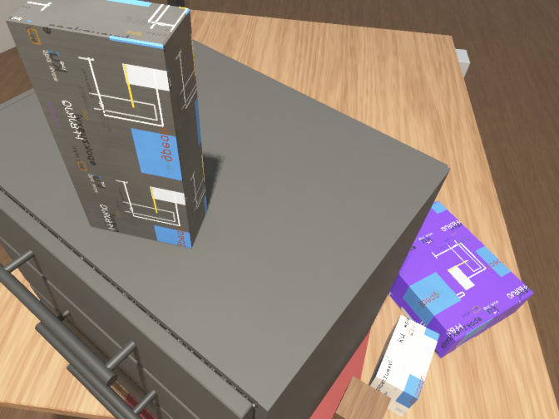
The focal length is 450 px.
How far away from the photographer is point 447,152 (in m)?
0.991

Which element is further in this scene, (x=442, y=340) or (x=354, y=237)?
(x=442, y=340)

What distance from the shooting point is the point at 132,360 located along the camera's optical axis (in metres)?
0.420

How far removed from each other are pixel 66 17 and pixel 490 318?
0.652 m

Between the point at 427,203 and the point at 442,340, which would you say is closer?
the point at 427,203

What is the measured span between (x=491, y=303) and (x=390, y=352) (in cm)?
18.9

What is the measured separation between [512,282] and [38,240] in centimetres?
65.8

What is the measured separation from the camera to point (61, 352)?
46.7 centimetres

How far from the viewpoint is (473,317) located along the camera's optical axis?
0.663m

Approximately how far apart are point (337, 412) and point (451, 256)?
1.027 ft

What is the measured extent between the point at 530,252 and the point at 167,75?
2.107 meters

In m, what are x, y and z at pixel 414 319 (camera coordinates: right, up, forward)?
(0.209, -0.171, 0.710)

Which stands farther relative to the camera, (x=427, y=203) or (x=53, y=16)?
(x=427, y=203)

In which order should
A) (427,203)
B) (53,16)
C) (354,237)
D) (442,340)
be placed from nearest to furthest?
1. (53,16)
2. (354,237)
3. (427,203)
4. (442,340)

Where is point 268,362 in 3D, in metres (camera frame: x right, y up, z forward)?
(-0.007, -0.101, 0.298)

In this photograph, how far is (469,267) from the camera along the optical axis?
28.34 inches

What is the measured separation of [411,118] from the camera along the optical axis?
41.73 inches

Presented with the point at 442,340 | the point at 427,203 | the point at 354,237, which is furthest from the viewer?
the point at 442,340

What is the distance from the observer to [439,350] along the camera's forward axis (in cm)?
68.1

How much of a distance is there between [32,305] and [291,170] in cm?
25.1

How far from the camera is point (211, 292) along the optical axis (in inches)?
12.95

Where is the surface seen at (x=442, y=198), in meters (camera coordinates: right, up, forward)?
(0.322, 0.022, 0.903)

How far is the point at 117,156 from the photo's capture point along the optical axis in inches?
11.36
